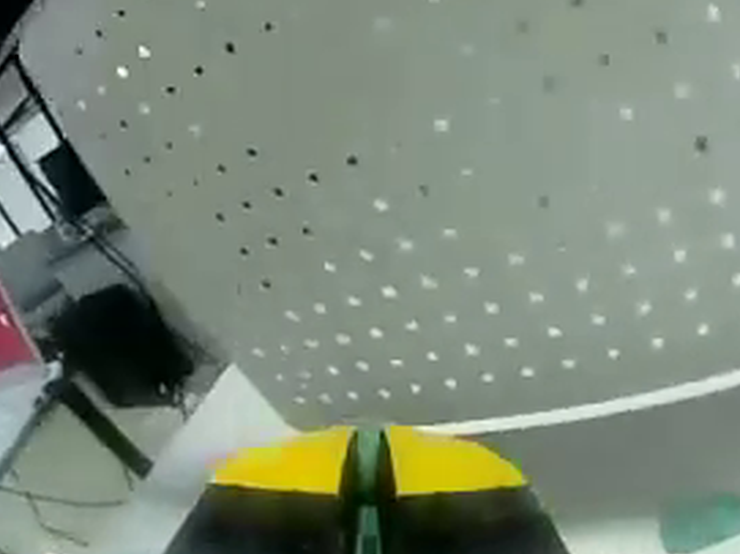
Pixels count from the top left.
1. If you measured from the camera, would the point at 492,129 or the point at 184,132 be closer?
The point at 492,129.
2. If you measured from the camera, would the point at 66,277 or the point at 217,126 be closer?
The point at 217,126.
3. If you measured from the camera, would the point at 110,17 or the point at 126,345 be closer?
The point at 110,17.
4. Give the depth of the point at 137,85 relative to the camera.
297 millimetres.
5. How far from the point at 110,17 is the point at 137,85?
43 millimetres.
